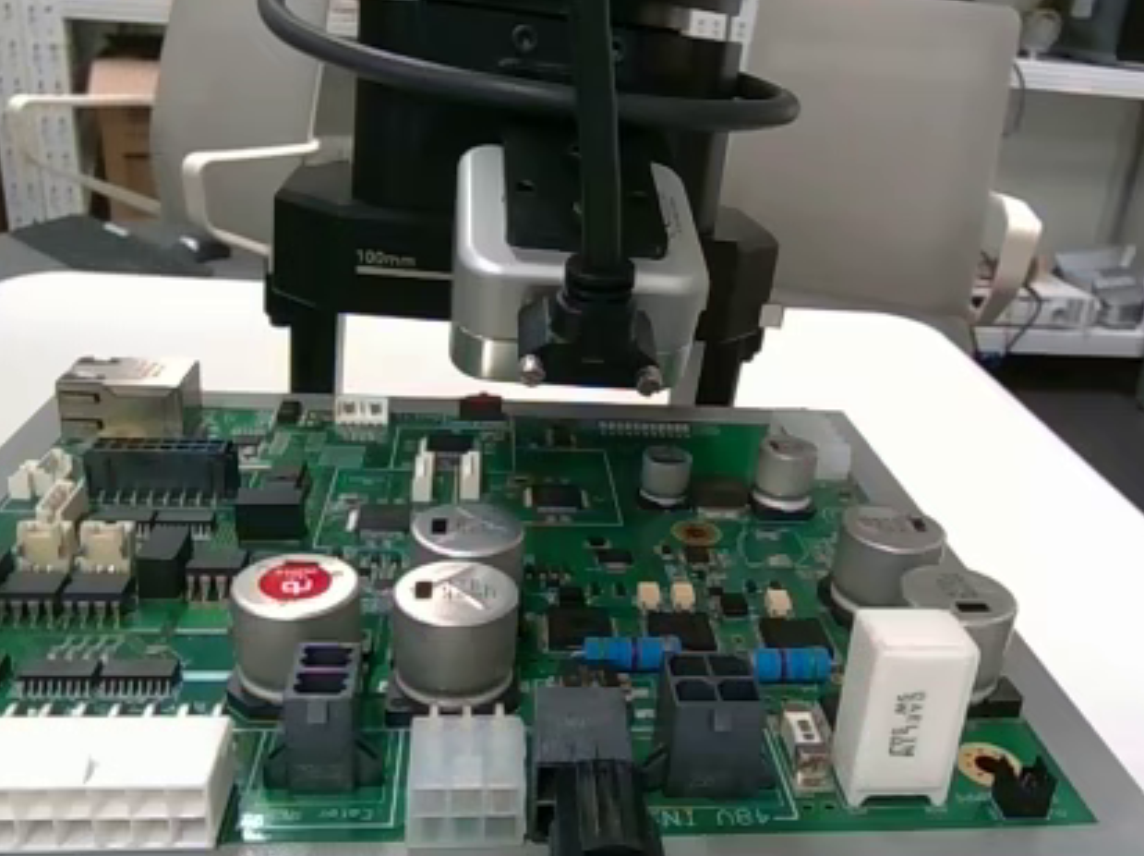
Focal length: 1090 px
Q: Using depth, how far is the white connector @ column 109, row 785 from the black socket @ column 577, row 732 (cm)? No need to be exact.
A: 6 cm
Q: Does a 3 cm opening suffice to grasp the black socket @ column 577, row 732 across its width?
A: yes
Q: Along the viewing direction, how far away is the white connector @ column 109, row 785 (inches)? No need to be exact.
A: 5 in
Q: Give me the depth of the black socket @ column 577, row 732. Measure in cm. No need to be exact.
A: 14 cm
